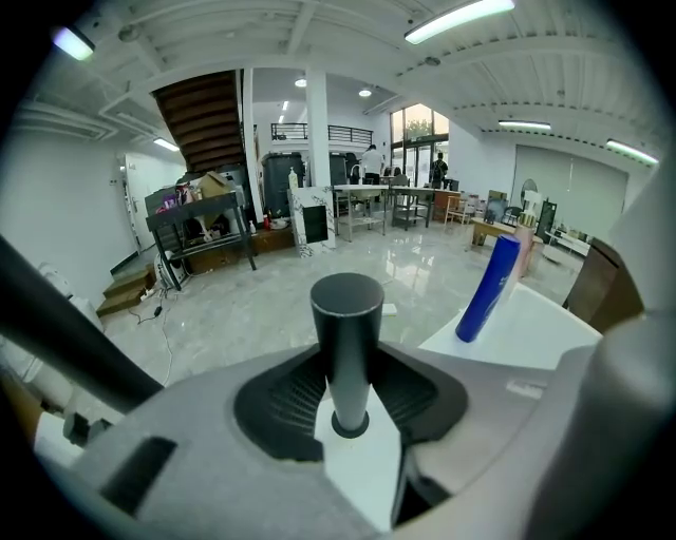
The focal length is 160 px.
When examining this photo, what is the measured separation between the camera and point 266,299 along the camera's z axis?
128.3 centimetres

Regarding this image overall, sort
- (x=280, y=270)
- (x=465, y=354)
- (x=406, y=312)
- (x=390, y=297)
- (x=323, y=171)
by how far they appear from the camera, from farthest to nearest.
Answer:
(x=323, y=171), (x=280, y=270), (x=390, y=297), (x=406, y=312), (x=465, y=354)

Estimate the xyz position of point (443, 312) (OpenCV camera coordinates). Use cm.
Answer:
(77.4, 34.9, 108.2)

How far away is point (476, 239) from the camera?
7.177 ft

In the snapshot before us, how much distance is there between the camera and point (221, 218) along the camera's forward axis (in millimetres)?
1946

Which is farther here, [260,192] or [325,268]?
[260,192]

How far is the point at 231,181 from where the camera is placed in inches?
88.96

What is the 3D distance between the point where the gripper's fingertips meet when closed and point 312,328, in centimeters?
99.7

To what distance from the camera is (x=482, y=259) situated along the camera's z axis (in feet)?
5.86

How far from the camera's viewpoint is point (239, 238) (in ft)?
5.52

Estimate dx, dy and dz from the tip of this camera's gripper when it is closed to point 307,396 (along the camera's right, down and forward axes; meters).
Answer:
(-0.026, 0.016, -0.039)

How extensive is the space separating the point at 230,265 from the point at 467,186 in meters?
6.79

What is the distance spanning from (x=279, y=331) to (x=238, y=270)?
117.1 cm

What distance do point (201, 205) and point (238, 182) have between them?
57.71 inches

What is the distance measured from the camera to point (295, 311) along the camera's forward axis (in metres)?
1.15

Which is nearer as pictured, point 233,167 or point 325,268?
point 325,268

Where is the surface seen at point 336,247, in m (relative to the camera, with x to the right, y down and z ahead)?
(-0.080, -0.281, 2.203)

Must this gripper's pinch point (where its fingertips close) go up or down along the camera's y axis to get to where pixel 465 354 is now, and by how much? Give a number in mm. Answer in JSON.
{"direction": "down", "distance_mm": 97}

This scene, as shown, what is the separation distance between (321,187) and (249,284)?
130.6cm

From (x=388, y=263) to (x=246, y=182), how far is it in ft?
8.77

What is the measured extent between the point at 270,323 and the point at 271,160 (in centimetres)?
211.6

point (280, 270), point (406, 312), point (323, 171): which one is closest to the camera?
point (406, 312)

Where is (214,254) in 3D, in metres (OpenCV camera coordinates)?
(-1.684, -0.169, 1.784)

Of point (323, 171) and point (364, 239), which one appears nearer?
point (323, 171)

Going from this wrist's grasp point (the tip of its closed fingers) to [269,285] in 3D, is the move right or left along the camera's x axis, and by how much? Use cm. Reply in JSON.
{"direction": "left", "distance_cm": 70.7}

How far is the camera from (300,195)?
5.347ft

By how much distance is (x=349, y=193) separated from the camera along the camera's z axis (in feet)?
6.84
